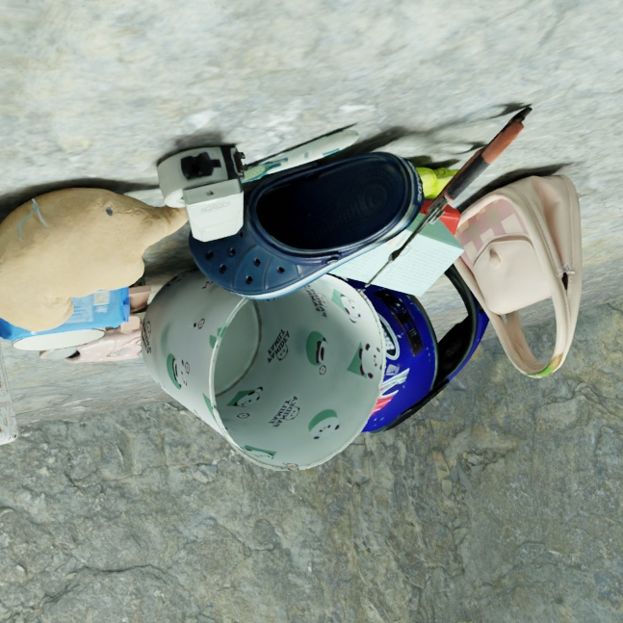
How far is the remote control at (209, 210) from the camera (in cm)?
76.2
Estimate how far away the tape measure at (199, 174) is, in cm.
75.0
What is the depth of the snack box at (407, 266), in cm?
92.9
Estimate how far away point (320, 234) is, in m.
0.79
